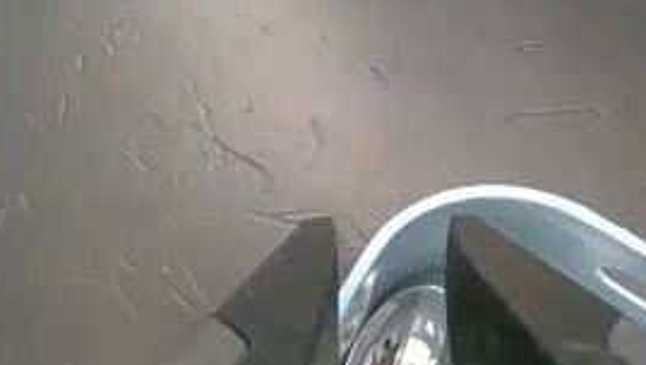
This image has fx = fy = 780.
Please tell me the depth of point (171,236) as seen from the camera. Around 9.7 in
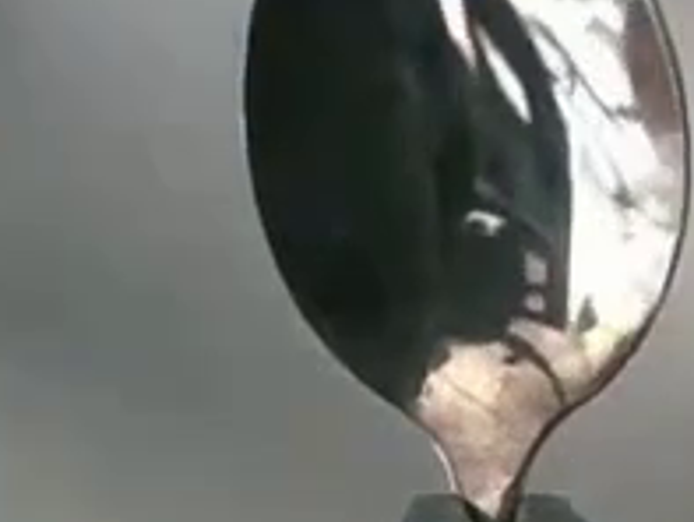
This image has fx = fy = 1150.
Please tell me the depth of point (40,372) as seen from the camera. Around 14.4 in
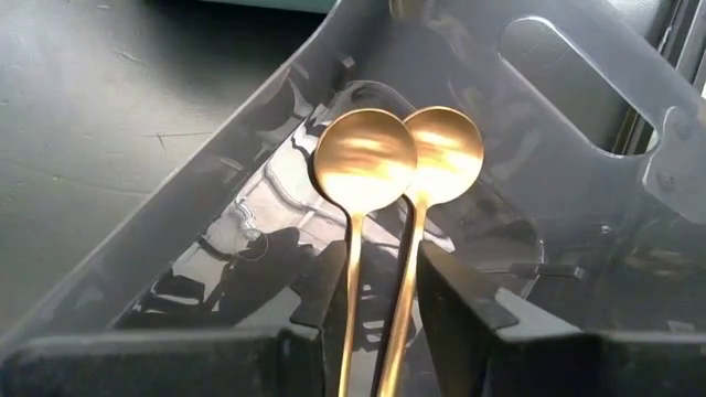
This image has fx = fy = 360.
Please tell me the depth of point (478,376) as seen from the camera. Around 2.7 in
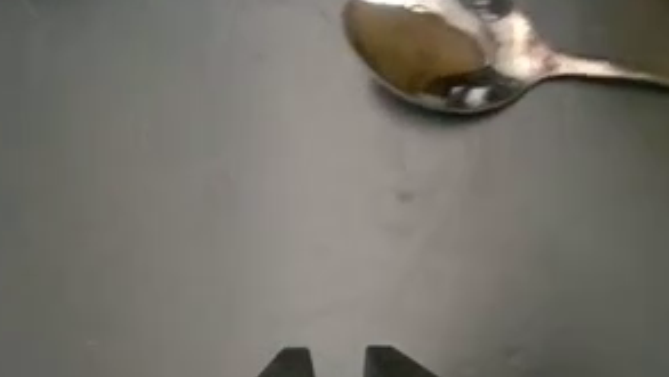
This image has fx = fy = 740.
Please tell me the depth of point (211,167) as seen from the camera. Around 9.0 in
